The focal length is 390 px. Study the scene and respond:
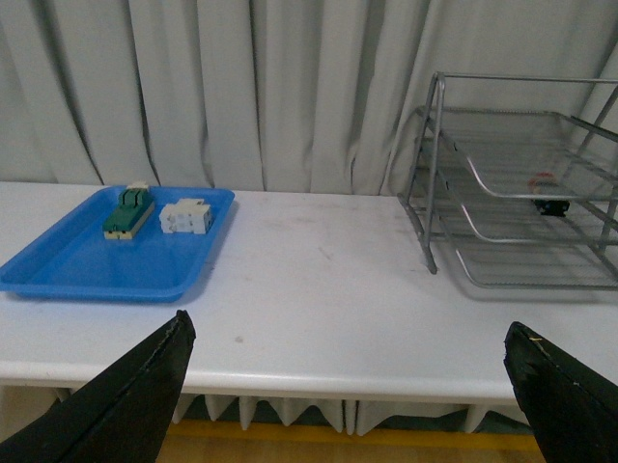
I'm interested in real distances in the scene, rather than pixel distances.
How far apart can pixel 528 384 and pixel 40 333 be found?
1.715ft

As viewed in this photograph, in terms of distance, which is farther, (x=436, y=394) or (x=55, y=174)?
(x=55, y=174)

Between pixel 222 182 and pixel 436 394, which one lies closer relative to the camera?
pixel 436 394

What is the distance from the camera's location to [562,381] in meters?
0.08

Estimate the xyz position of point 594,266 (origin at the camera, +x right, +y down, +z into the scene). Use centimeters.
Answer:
(44.9, 4.6, 60.0)

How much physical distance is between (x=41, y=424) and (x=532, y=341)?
3.93 inches

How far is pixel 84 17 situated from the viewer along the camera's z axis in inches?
24.55

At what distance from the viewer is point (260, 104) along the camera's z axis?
706 millimetres

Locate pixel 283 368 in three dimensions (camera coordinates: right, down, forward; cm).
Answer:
(-2.7, 14.2, 41.6)

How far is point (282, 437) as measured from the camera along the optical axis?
991mm

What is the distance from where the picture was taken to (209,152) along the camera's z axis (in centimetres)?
75.9

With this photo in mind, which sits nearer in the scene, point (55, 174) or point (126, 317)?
point (126, 317)

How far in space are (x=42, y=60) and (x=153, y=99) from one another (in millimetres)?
190

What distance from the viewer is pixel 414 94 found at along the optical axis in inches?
25.40

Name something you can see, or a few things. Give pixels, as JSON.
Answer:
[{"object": "rack", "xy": [521, 183]}]

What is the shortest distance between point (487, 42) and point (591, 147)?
0.25 m

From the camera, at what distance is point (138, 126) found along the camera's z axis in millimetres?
728

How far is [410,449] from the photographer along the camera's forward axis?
96.3cm
